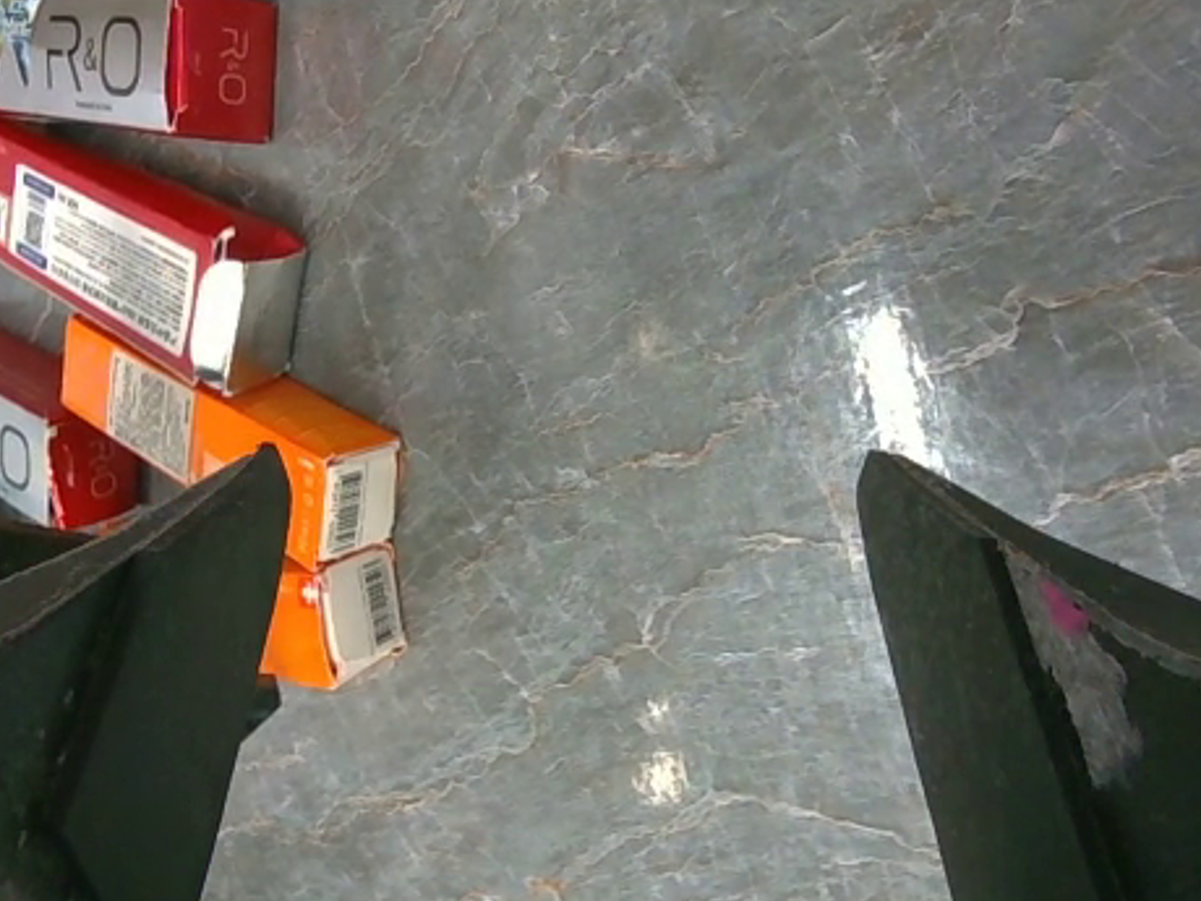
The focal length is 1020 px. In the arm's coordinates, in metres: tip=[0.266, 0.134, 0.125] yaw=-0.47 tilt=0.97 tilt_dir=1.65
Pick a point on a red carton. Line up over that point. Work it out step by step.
Red carton: pixel (191, 278)
Going straight down, the gripper lands at: (870, 389)
Offset right in the picture ≈ -0.212 m
Offset up in the picture ≈ 0.025 m
Picture right, in the arm's axes = (cos(yaw), sin(yaw)) = (cos(-0.47), sin(-0.47)) = (0.892, -0.453)
Picture up, in the arm's axes = (-sin(yaw), cos(yaw)) = (0.453, 0.892)
Move = offset right × picture right + offset up × picture up = -0.212 × (0.892, -0.453) + 0.025 × (0.453, 0.892) = (-0.178, 0.118) m
New position = tip + move = (0.266, 0.134) + (-0.178, 0.118) = (0.088, 0.252) m
Length of the move = √((-0.178)² + 0.118²) = 0.214 m
Lined up to begin with (within 0.02 m)? 0.214 ≥ 0.02, so no
